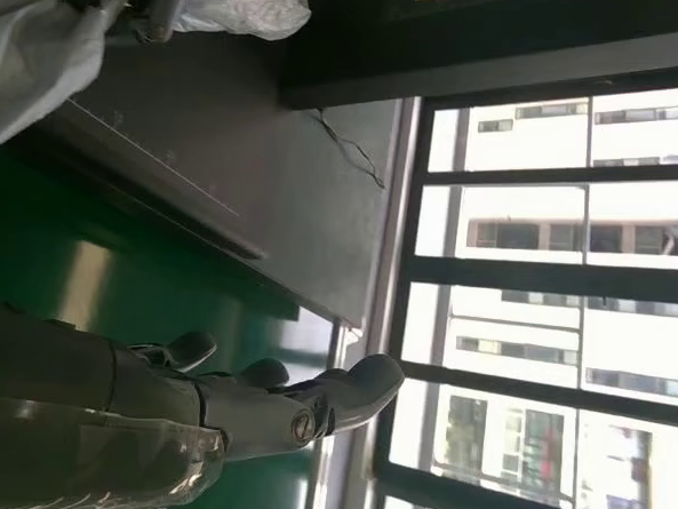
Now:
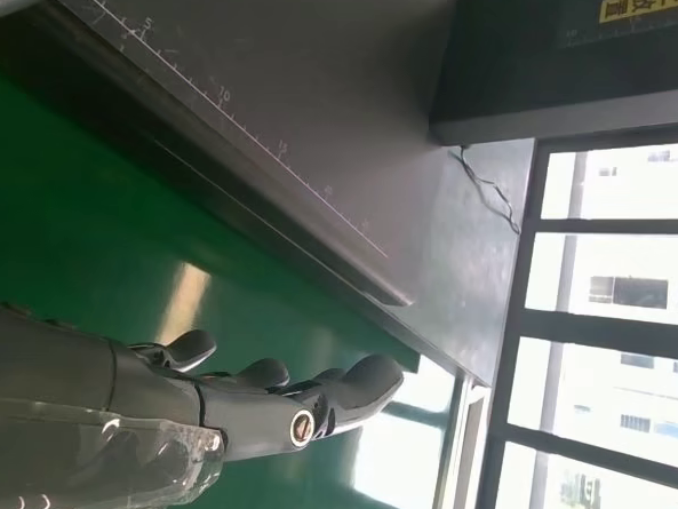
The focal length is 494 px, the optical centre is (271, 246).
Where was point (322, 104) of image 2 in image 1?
[160, 76]
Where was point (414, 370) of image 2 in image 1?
[295, 319]
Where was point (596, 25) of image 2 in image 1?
[413, 2]
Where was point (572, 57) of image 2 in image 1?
[393, 31]
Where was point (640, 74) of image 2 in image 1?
[443, 48]
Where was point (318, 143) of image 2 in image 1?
[158, 114]
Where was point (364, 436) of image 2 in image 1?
hidden
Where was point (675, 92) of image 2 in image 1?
[466, 64]
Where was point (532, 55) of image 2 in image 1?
[363, 27]
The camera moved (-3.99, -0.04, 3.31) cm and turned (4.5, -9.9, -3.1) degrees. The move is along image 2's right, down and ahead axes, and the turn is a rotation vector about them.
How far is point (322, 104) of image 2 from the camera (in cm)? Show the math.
Match in image 1: (160, 76)
Lens distortion: small
Corrected for the turn = (160, 76) rotated by (-4.5, 9.9, 3.1) degrees = (257, 118)
Parallax in x = 257 - 322 = -65 px
Pixels from centre = 257 - 271 = -14 px
Depth = (focal length × move right - pixels from centre × move ahead) / parallax = (494 × (-3.99) - (-14) × 3.31) / (-65) = (-1971.06 - (-46.34)) / (-65) = -1924.72 / (-65) = 29.6 cm
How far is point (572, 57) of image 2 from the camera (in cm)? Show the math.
Match in image 1: (393, 31)
Lens distortion: small
Corrected for the turn = (393, 31) rotated by (-4.5, 9.9, 3.1) degrees = (494, 74)
Parallax in x = 494 - 572 = -78 px
Pixels from centre = 494 - 271 = 223 px
Depth = (focal length × move right - pixels from centre × move ahead) / parallax = (494 × (-3.99) - 223 × 3.31) / (-78) = (-1971.06 - 738.13) / (-78) = -2709.19 / (-78) = 34.7 cm
